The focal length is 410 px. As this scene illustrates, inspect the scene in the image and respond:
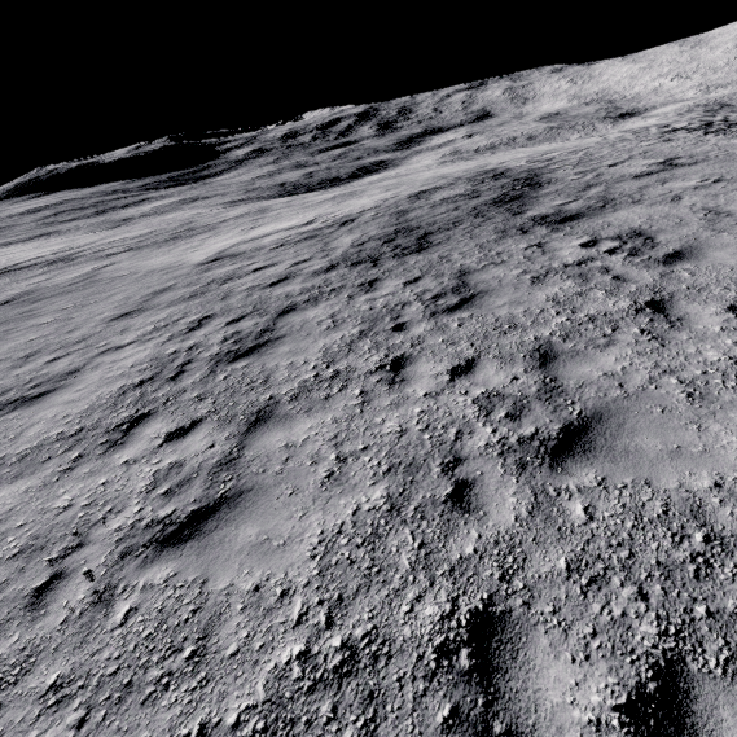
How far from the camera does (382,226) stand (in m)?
15.3

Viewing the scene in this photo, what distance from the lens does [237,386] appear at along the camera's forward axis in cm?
684

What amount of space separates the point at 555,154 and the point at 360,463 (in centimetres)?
2718

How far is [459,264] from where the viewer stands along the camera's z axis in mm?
9842

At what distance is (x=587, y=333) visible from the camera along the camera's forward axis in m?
6.04

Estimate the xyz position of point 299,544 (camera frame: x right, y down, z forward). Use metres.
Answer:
(-0.64, 1.66, 3.88)

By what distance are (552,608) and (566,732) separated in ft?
2.41

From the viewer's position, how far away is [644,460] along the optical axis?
3872mm

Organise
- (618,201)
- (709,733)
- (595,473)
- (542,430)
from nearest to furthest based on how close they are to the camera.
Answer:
(709,733), (595,473), (542,430), (618,201)

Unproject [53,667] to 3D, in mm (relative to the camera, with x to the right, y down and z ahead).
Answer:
(-2525, 2409, 3375)

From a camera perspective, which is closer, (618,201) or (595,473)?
(595,473)

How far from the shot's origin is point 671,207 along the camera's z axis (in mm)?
10448

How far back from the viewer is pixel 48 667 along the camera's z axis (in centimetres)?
339

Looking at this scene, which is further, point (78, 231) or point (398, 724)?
point (78, 231)

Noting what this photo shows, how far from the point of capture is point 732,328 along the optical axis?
541 cm

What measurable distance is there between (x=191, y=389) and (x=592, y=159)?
21345mm

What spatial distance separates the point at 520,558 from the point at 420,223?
1294 cm

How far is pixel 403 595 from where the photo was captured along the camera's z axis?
3258 mm

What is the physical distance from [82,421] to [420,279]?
23.1 ft

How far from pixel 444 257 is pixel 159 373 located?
7073 mm

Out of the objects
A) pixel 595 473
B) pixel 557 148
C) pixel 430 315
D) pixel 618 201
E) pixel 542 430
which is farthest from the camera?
pixel 557 148

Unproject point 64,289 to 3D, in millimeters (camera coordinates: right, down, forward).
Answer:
(-11202, -2900, 15859)

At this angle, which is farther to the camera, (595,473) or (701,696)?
(595,473)
